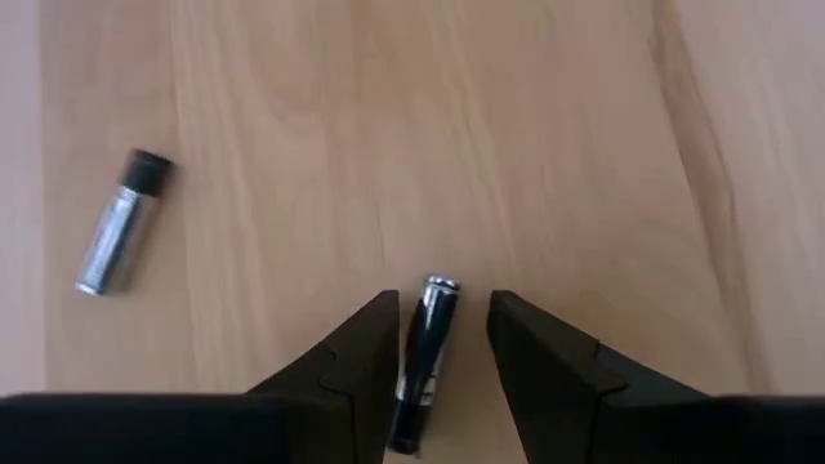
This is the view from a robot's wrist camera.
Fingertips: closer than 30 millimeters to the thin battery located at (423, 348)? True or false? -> True.
